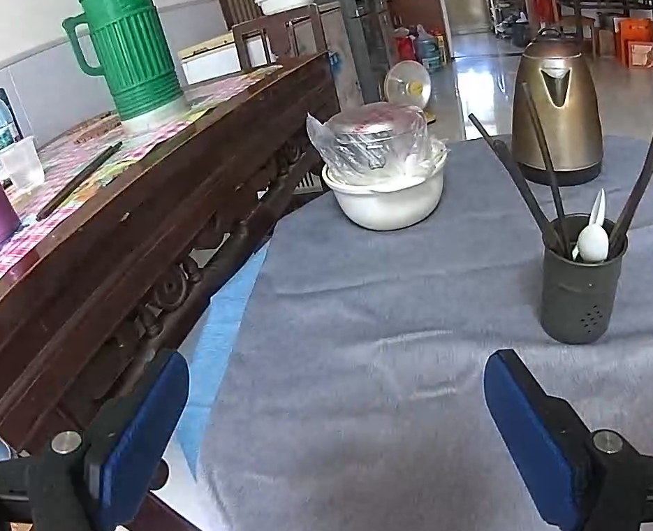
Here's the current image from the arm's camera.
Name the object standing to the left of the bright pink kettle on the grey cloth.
The kettle is gold-brown, not pink; a white bowl.
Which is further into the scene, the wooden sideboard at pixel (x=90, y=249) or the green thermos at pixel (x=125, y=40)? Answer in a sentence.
The green thermos is more distant.
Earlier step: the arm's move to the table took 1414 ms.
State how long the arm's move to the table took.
The arm's move to the table took 1414 ms.
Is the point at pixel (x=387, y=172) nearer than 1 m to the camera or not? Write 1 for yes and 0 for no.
1
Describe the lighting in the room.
Bright, with glare on the background floor.
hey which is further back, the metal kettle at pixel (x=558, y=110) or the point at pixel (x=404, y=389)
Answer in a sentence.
The metal kettle, it's more distant.
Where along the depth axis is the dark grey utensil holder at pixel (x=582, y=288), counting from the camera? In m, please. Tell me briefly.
Around 0.319 m.
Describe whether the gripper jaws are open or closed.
The gripper jaws are wide open with nothing between them.
